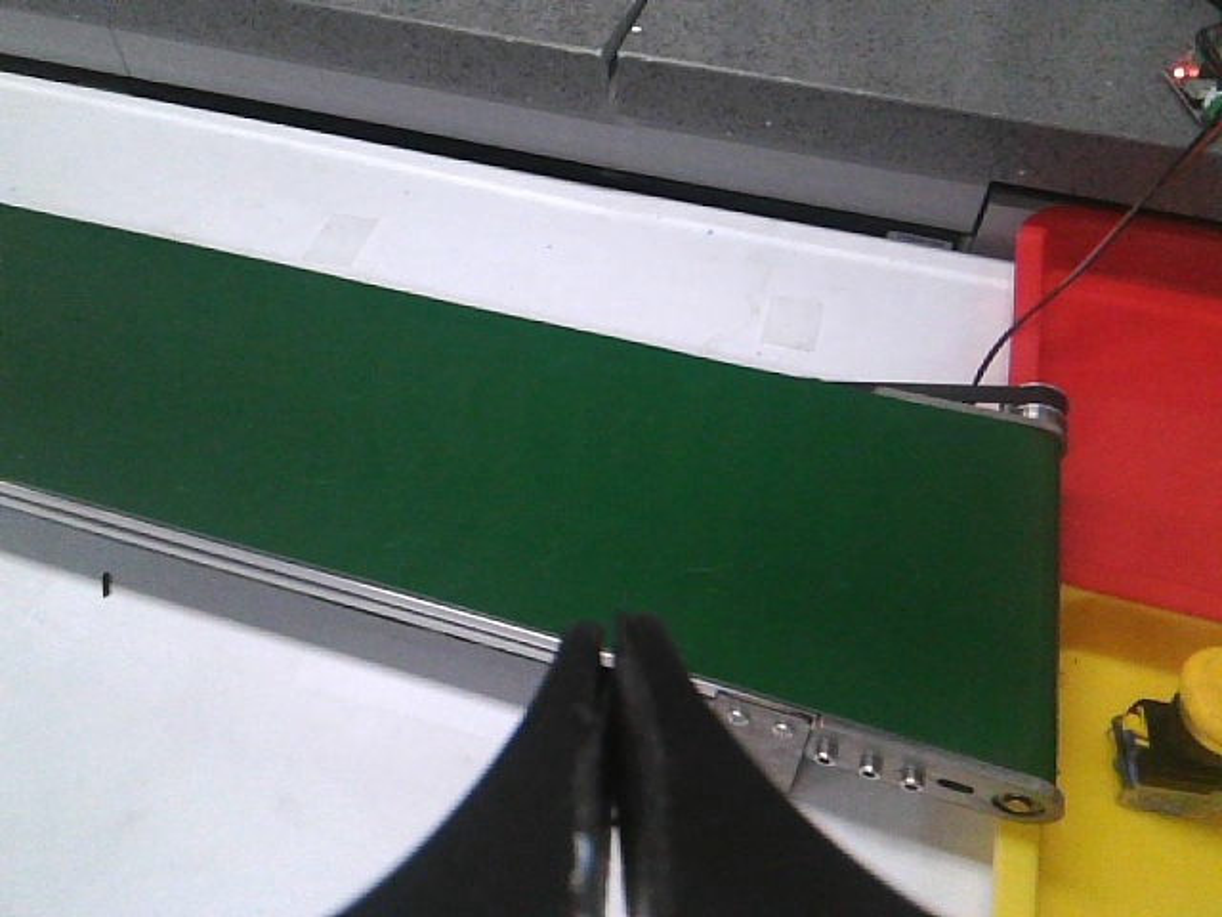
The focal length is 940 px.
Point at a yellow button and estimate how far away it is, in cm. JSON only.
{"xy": [1203, 669], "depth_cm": 32.0}
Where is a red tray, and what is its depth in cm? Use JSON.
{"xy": [1131, 339], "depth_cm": 52.0}
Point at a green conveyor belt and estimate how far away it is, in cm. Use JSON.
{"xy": [842, 549], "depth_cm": 35.5}
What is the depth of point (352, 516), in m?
0.366
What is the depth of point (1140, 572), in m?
0.428
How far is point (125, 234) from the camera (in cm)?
47.6
